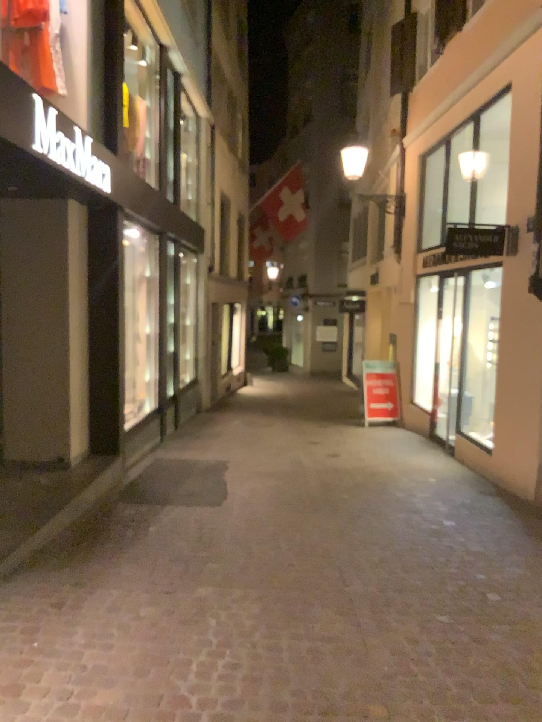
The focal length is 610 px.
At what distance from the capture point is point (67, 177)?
4.79 meters

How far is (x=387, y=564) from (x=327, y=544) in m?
0.53

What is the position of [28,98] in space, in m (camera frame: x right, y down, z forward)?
(-1.50, -1.58, 3.77)

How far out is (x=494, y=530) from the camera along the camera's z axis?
16.2 ft

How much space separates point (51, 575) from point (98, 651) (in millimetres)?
985

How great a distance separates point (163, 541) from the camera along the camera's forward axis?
177 inches

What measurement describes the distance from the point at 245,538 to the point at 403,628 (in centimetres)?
163

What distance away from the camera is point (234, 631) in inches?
126

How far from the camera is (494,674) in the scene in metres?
2.88

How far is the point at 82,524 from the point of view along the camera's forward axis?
4.72 meters

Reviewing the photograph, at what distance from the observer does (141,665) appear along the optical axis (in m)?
2.84

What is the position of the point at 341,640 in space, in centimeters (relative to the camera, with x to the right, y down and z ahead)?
(37, 149, 316)

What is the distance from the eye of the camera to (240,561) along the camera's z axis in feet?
13.7

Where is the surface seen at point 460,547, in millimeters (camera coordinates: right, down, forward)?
(1419, 1449, 4543)

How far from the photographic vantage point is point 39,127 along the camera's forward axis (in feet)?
13.5
